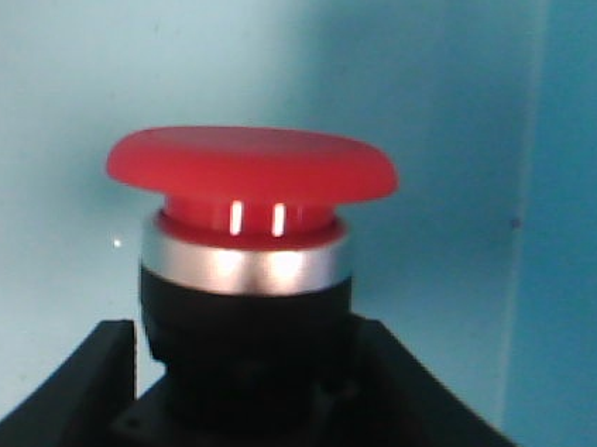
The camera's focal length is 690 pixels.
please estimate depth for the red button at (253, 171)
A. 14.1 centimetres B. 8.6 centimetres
B
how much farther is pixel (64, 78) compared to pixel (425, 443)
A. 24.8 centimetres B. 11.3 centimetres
B
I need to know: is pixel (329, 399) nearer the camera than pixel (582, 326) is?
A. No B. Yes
B
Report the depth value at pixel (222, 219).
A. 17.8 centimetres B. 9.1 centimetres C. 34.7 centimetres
B
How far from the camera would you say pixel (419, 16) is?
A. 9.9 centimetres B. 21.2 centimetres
B
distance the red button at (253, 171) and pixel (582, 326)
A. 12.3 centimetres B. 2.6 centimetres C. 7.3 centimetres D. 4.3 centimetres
A
